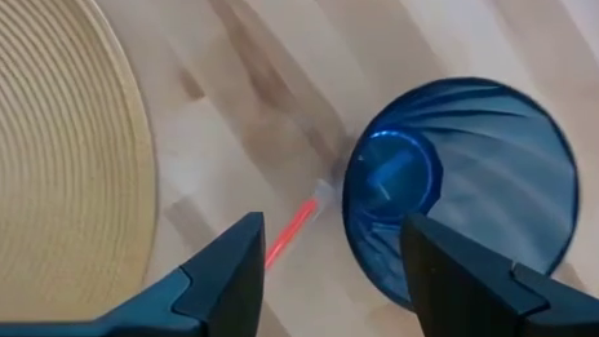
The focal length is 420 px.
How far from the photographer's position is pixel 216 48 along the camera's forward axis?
25.4 cm

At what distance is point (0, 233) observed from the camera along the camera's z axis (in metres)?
0.253

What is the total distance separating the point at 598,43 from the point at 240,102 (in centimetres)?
23.1

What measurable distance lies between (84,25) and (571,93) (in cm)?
30.4

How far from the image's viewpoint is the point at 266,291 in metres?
0.264

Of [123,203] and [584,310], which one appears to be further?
[123,203]

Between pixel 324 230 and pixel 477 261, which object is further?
pixel 324 230

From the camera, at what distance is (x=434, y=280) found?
0.087 m

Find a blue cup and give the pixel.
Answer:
(460,196)

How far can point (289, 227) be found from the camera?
26.2cm

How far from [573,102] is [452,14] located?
0.097m

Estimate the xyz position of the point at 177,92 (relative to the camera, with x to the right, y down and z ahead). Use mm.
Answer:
(-74, -46, 254)

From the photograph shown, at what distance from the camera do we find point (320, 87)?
0.258 meters

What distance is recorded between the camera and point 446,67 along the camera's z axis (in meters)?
0.261

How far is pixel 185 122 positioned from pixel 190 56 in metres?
0.040

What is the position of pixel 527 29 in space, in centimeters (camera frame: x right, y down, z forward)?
(14.4, -8.8, 26.1)

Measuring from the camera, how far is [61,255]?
0.255 metres
